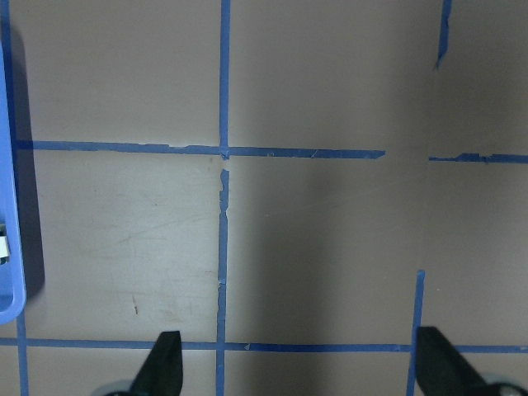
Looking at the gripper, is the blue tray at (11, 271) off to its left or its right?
With respect to the fingers, the blue tray at (11, 271) is located on the left.
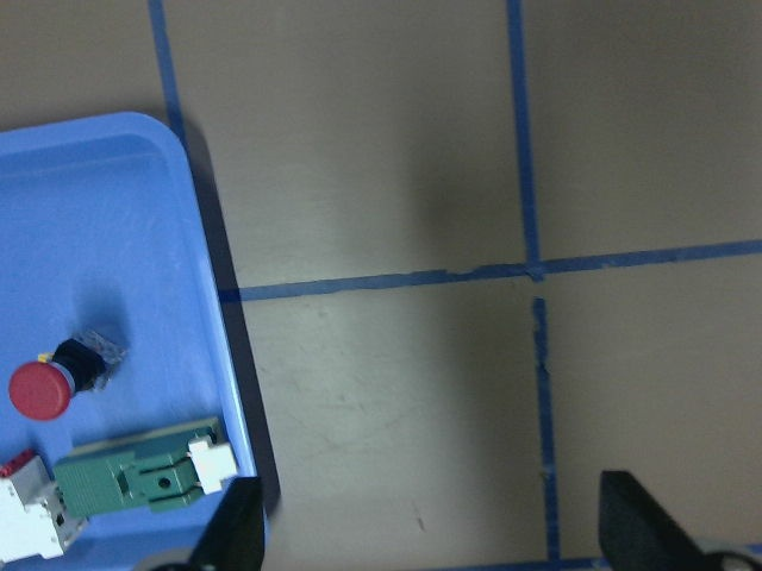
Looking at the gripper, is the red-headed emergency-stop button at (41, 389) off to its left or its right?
With respect to the fingers, the red-headed emergency-stop button at (41, 389) is located on the left.
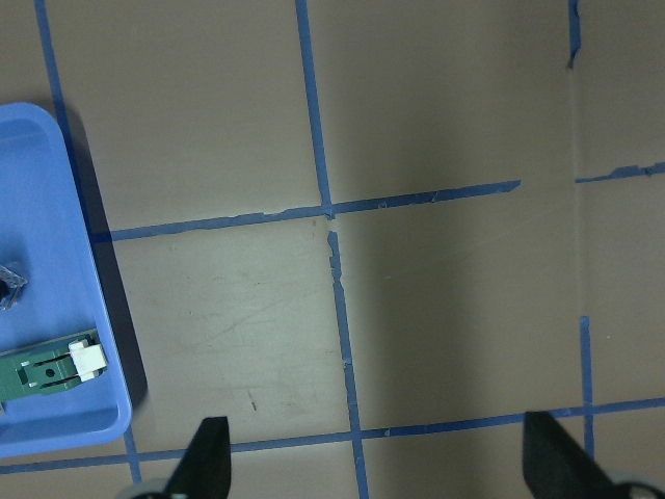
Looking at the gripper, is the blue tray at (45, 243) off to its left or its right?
With respect to the fingers, the blue tray at (45, 243) is located on the left.
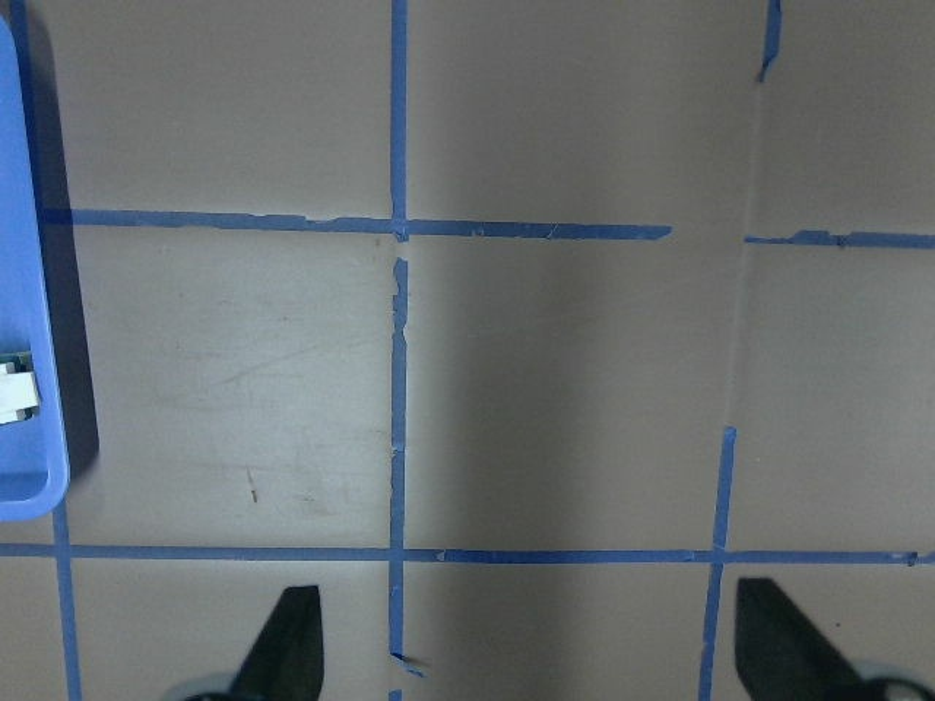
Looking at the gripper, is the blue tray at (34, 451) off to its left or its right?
With respect to the fingers, the blue tray at (34, 451) is located on the left.
